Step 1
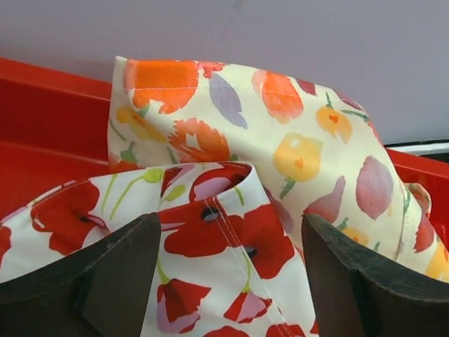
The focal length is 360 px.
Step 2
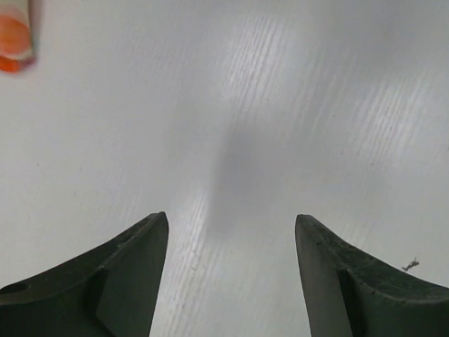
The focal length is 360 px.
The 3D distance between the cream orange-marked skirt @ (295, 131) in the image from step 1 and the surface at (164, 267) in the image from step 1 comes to 10.0 cm.
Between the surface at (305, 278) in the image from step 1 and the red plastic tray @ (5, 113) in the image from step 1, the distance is 20.9 cm.
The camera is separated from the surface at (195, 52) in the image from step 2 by 25.1 cm.
